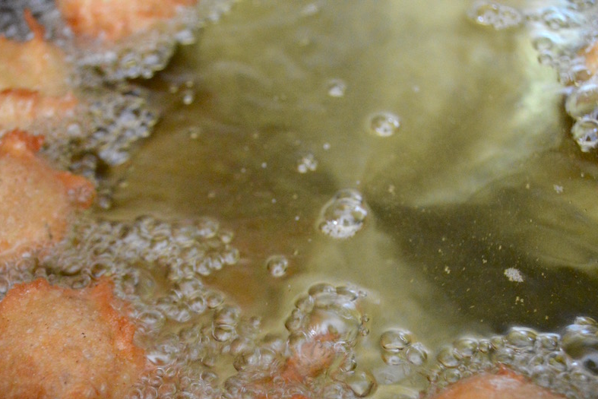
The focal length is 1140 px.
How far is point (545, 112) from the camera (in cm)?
28.8
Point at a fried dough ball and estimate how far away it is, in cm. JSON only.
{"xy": [46, 362], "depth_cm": 23.0}
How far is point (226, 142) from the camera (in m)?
0.29
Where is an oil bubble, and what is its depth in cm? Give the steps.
Pixel: (343, 215)
Endpoints: (327, 234), (361, 194)
Size in the image = √((361 − 327)² + (234 − 194)²) = 52 px
Actual size ≈ 1.3 cm
Depth = focal length × actual size ÷ size in the image = 1140 × 1.3 ÷ 52 = 28.5 cm
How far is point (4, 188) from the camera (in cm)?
26.1
